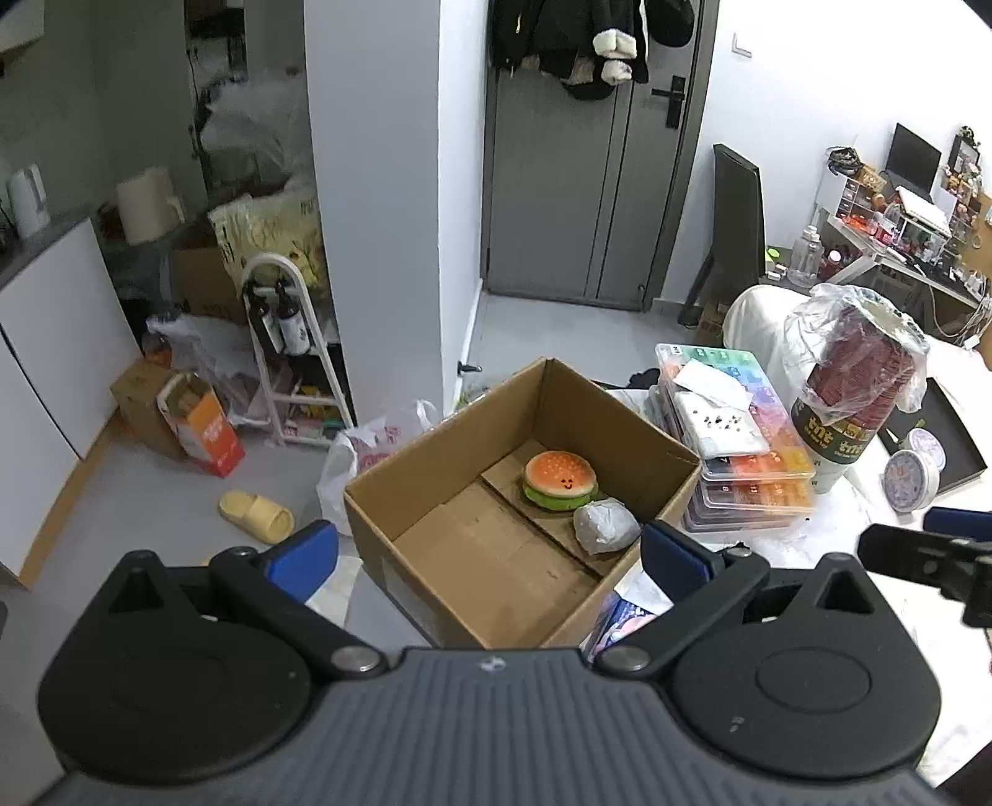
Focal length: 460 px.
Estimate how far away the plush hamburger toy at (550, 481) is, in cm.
37.3
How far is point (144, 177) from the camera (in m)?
1.082
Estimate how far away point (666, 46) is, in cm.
113.2
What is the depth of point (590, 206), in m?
1.645
